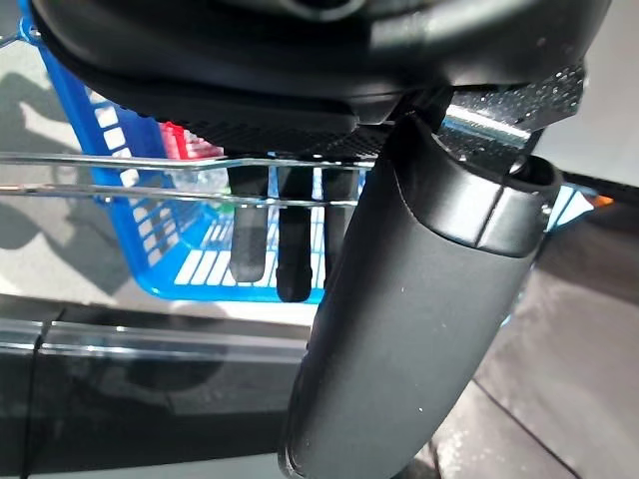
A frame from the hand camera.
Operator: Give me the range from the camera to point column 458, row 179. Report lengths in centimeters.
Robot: Roughly 5.8 centimeters from the viewpoint.
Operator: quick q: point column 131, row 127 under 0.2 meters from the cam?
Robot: no
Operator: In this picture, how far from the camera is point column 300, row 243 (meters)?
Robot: Estimated at 0.159 meters.
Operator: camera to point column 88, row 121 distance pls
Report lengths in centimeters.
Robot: 24.2 centimeters.
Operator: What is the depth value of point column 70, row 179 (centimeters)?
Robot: I'd estimate 49.1 centimeters.
